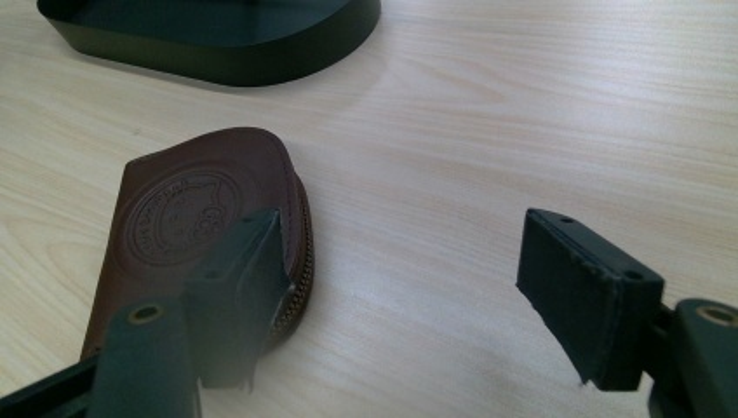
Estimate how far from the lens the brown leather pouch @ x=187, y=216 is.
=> 0.158 m
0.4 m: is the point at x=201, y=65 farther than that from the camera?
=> no
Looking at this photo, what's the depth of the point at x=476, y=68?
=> 0.224 m
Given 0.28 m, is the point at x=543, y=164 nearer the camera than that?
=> yes
